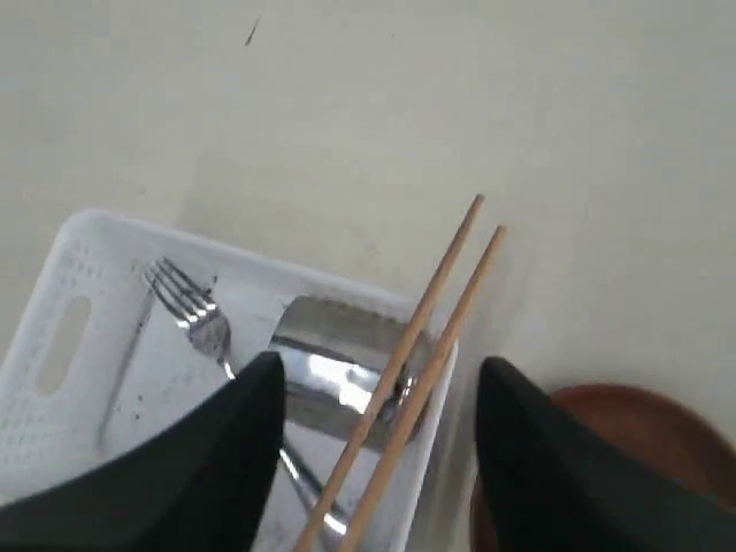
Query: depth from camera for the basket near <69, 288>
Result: About 310 millimetres
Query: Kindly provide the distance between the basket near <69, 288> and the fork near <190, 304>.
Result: About 76 millimetres
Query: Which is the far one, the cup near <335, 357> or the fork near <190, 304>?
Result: The fork
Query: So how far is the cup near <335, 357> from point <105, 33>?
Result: About 318 millimetres
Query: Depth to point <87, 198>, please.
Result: About 405 millimetres
